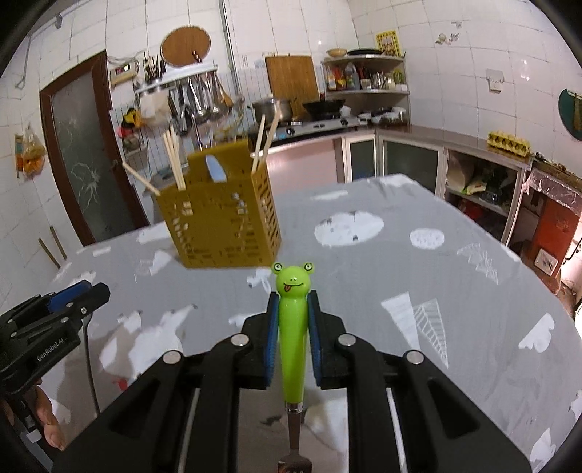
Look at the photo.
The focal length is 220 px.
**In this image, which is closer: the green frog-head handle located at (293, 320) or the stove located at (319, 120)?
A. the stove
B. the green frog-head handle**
B

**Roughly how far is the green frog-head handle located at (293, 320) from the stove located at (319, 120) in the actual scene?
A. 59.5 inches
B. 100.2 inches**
A

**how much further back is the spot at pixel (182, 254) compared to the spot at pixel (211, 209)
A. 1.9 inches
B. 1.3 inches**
A

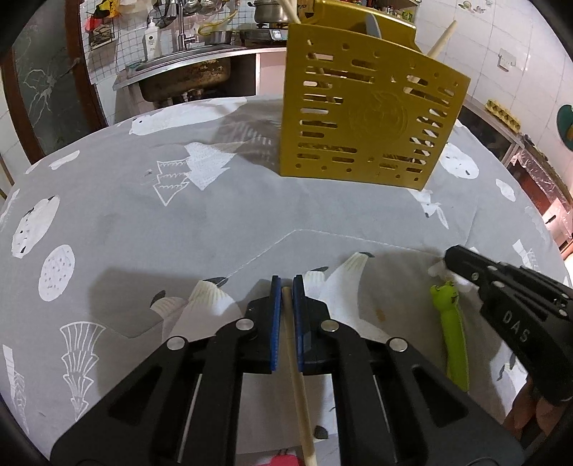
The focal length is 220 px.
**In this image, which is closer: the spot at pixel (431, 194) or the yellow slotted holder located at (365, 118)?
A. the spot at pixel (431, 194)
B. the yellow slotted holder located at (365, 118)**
B

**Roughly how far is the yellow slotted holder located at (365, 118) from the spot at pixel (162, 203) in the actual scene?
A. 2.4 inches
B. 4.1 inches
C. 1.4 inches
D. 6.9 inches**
D

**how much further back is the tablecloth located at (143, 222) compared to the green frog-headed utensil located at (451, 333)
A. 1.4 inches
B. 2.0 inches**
B

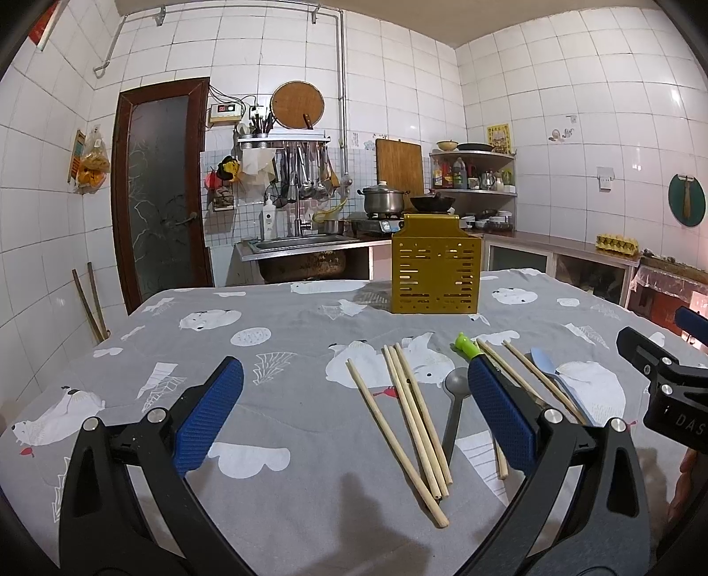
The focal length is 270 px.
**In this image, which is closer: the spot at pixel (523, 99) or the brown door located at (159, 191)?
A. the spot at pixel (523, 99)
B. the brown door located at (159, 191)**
B

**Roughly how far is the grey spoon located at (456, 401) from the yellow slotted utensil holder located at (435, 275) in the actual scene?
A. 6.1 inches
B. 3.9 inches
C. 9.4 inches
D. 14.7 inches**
C

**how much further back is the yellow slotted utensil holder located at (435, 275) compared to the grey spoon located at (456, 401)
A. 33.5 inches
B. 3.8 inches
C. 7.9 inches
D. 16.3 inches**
C

